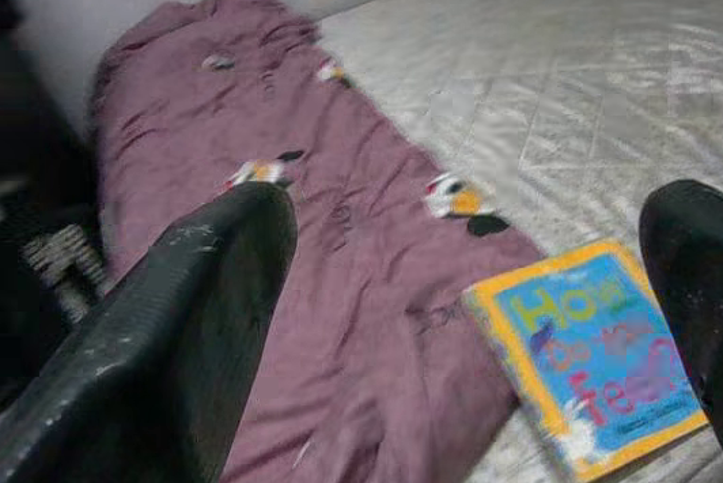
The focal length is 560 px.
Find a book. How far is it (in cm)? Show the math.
Location: (574, 324)
Edges: (541, 261), (638, 456)
Apparent span = √((638 − 541)² + (456 − 261)²) = 218 px
Real span ≈ 18.0 cm
Depth = focal length × real span ÷ apparent span = 560 × 18.0 ÷ 218 = 46.2 cm
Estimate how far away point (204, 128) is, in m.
0.940
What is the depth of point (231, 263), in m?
0.074
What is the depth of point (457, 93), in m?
0.929
